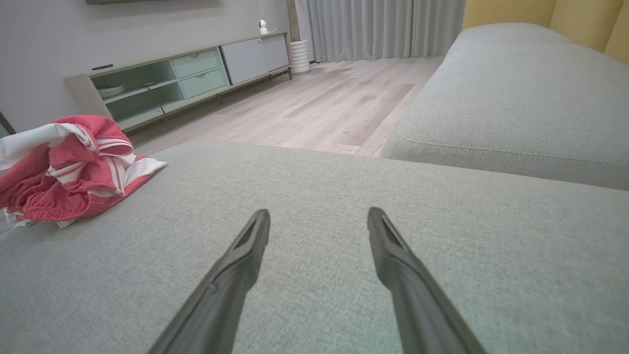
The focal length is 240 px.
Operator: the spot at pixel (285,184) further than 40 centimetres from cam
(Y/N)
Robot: N.
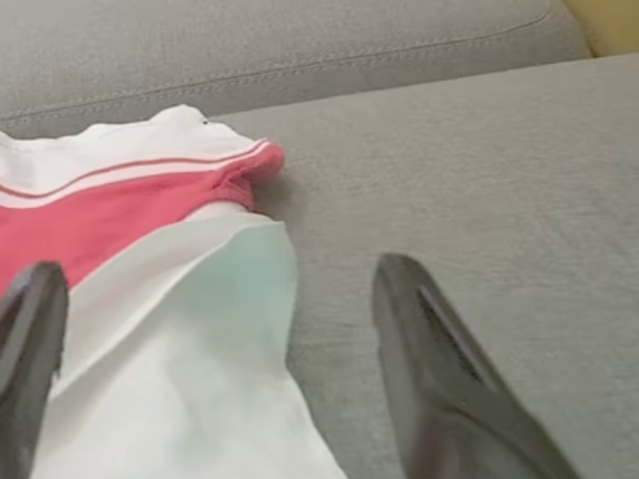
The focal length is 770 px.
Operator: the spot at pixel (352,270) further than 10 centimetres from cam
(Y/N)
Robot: Y.
